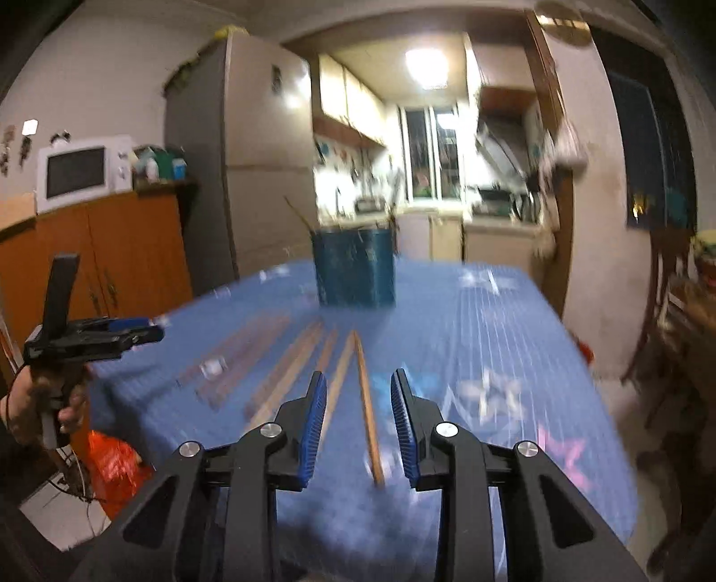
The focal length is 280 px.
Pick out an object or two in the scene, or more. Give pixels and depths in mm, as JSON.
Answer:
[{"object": "light wooden chopstick", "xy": [367, 410], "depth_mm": 235}, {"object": "blue tablecloth", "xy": [492, 323], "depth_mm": 381}]

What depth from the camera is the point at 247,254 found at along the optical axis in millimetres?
1007

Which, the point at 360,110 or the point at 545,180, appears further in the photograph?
the point at 360,110

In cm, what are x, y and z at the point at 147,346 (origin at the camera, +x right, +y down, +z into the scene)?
(-37.3, 7.3, 38.4)

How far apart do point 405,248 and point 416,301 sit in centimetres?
272.6

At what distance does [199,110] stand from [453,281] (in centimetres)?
121.4

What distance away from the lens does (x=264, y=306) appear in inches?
20.82

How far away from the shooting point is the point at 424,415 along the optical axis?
3.36 inches

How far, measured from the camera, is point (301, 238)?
50.31 inches

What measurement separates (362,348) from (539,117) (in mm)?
1867

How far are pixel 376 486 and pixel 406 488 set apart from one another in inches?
0.81

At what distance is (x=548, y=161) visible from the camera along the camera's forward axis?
982mm

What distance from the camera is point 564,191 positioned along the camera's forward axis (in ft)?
3.195

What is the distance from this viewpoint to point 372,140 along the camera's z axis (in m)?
2.651

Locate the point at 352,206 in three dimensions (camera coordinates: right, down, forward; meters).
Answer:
(-0.043, -1.184, 3.153)

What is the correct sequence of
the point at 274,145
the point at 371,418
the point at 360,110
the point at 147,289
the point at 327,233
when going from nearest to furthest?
the point at 371,418 < the point at 327,233 < the point at 147,289 < the point at 274,145 < the point at 360,110

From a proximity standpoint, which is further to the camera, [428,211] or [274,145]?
[428,211]

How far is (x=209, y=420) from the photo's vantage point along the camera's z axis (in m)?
0.225
